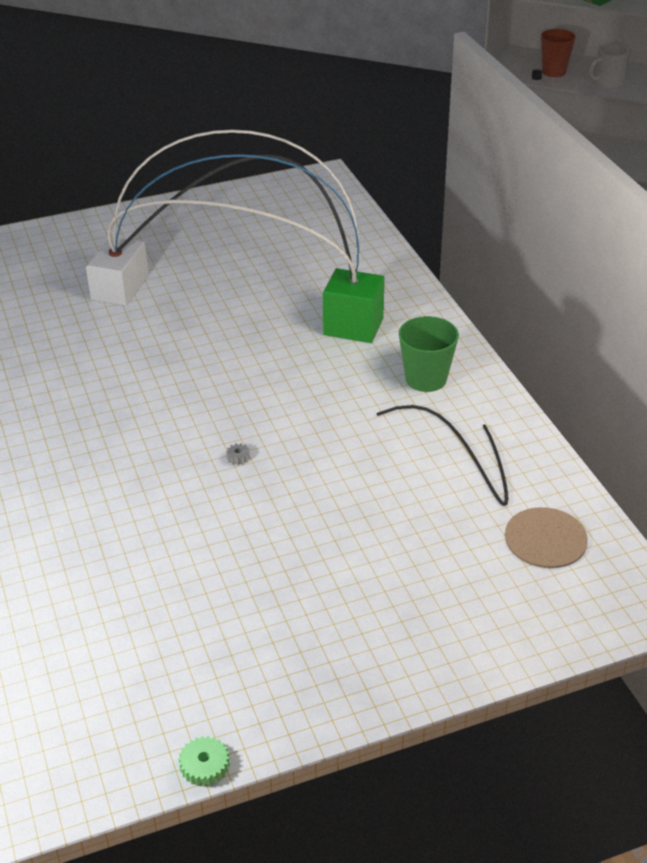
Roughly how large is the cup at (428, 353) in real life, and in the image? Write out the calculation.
Real span ~ 10.8 cm
Edges: (428, 316), (428, 391)
Span in the image = 391 - 316 = 75 px
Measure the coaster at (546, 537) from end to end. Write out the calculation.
Real span ~ 10.3 cm
Edges: (505, 537), (587, 537)
Span in the image = 587 - 505 = 82 px
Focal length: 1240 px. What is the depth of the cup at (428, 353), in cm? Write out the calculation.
Distance = focal length * real span / span in the image = 1240 * 10.8 / 75 = 178.6 cm
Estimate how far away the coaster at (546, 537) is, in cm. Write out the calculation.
Distance = focal length * real span / span in the image = 1240 * 10.3 / 82 = 155.8 cm
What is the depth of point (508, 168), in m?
2.165
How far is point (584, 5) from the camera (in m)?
2.923
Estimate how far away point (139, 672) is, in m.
1.408
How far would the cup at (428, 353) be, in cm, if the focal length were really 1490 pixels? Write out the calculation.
Distance = focal length * real span / span in the image = 1490 * 10.8 / 75 = 214.6 cm
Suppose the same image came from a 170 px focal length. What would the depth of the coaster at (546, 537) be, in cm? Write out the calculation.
Distance = focal length * real span / span in the image = 170 * 10.3 / 82 = 21.4 cm
